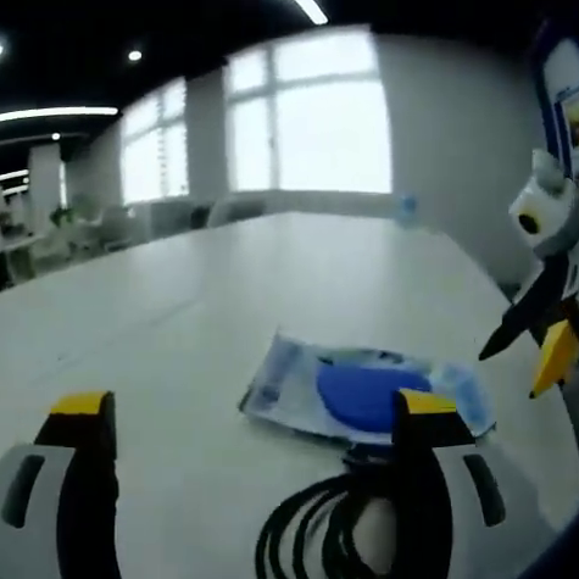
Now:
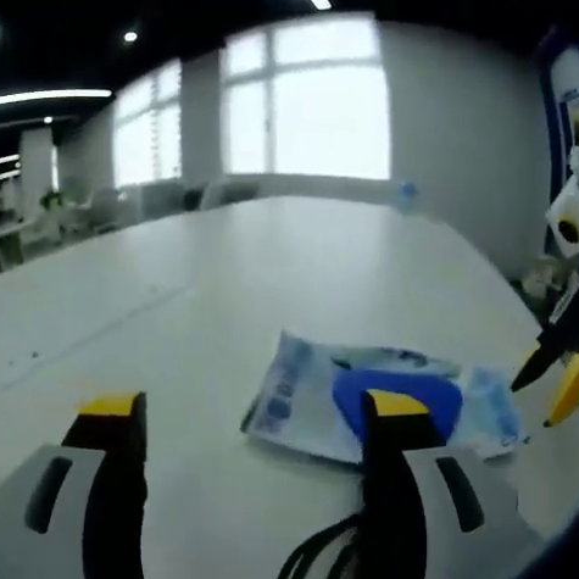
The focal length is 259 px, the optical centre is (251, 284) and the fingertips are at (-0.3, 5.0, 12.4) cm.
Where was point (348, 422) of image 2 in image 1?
[327, 406]
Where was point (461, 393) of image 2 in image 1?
[431, 385]
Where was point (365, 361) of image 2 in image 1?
[346, 359]
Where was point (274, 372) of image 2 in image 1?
[267, 366]
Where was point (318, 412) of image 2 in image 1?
[303, 398]
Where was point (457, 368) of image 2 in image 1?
[429, 365]
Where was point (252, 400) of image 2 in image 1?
[248, 388]
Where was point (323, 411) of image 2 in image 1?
[307, 397]
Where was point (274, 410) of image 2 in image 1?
[266, 394]
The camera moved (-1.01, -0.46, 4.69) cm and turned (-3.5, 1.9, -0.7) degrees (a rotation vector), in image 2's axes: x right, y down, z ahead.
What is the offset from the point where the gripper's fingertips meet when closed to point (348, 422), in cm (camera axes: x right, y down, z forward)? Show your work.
Match in image 1: (327, 406)
Lens distortion: too large to triangulate
Depth by eye ~ 14.6 cm
Right of the camera ~ 6.4 cm
Down from the camera ~ 9.1 cm
From the fingertips = (right, down, depth) - fingertips = (6.4, 9.1, 14.6) - (-0.3, 5.0, 12.4) = (6.7, 4.1, 2.2) cm
Is that point where the fingertips would close? no
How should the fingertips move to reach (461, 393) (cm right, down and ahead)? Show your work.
Match in image 1: (431, 385)
Lens distortion: too large to triangulate
Depth by eye ~ 14.2 cm
Right of the camera ~ 16.8 cm
Down from the camera ~ 8.7 cm
From the fingertips = (right, down, depth) - fingertips = (16.8, 8.7, 14.2) - (-0.3, 5.0, 12.4) = (17.1, 3.7, 1.8) cm
Is that point where the fingertips would close? no
